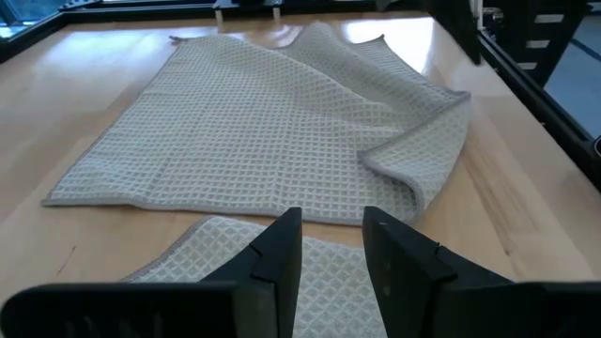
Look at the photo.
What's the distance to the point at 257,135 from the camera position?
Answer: Estimated at 30.6 centimetres.
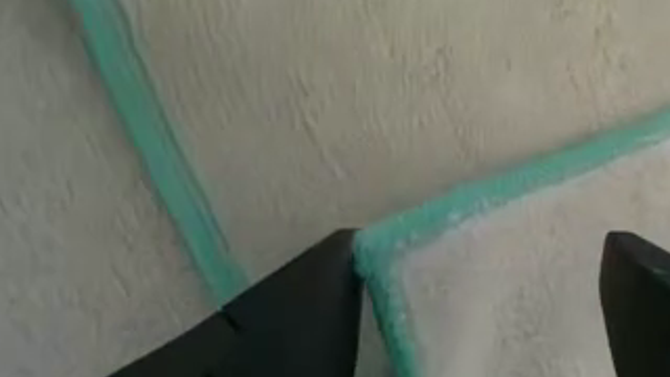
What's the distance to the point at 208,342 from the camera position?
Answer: Estimated at 7.0 centimetres.
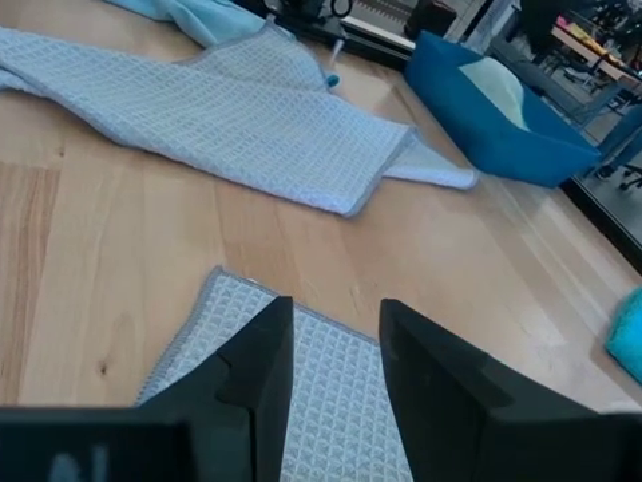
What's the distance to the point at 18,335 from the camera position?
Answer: Estimated at 17.7 centimetres.
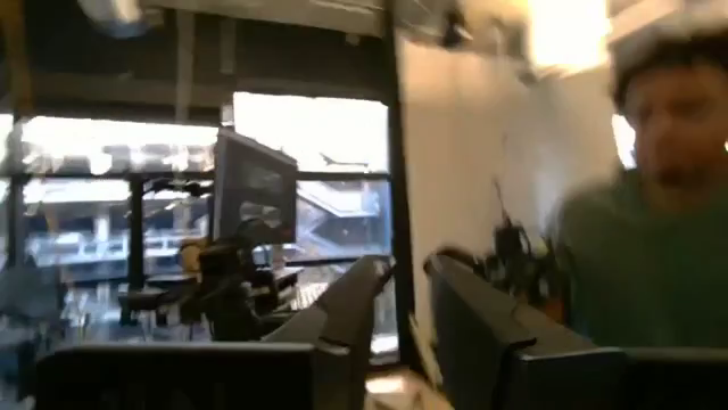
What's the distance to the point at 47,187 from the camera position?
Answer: Estimated at 206.4 centimetres.
